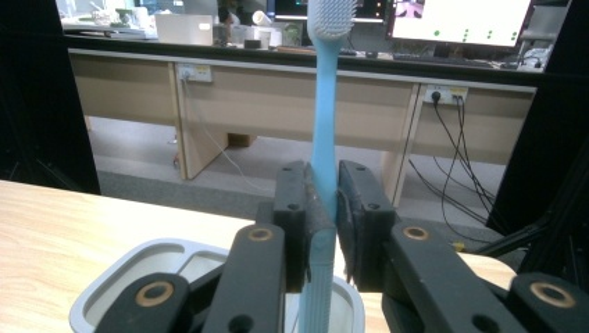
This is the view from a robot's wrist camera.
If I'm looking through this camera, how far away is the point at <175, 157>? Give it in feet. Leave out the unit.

6.7

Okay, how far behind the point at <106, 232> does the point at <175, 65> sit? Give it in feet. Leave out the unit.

3.6

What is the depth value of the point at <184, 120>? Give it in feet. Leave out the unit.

5.3

